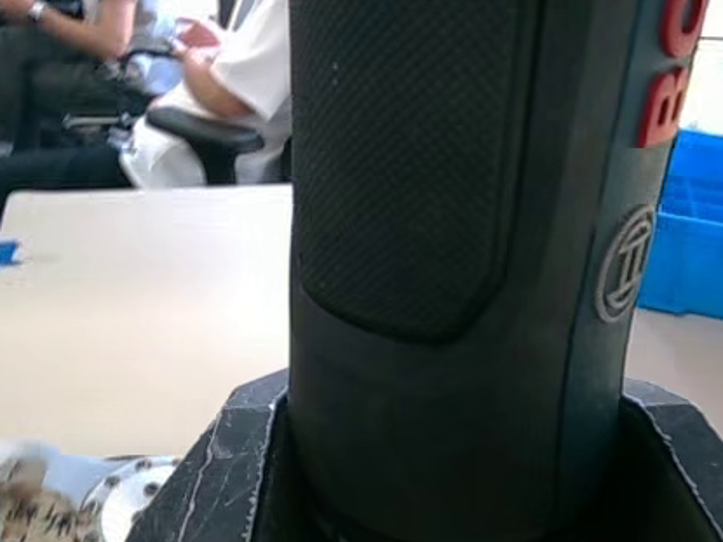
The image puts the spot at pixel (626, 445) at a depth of 74 millimetres.
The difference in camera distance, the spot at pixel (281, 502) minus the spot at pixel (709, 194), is -566 millimetres.
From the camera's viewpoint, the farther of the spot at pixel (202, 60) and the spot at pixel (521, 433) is the spot at pixel (202, 60).
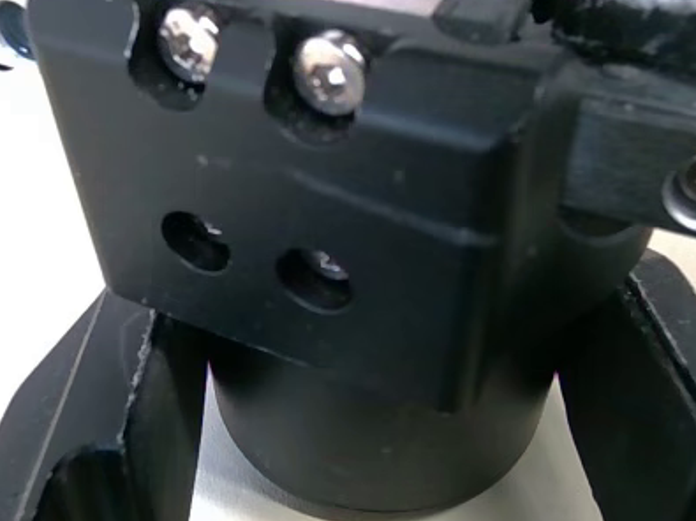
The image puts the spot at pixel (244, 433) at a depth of 87 millimetres.
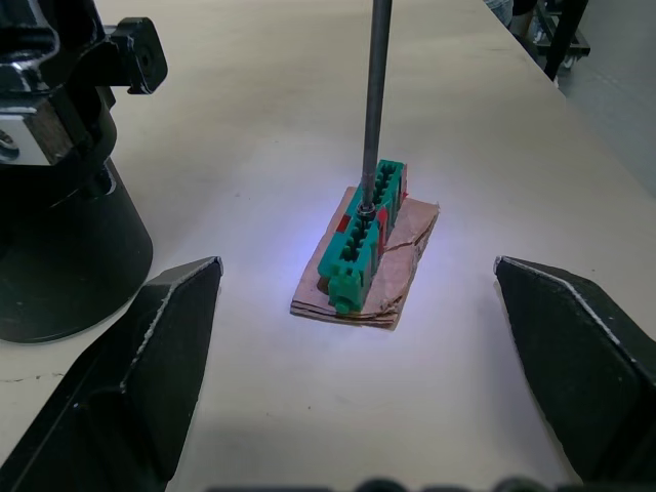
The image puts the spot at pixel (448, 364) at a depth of 97 millimetres.
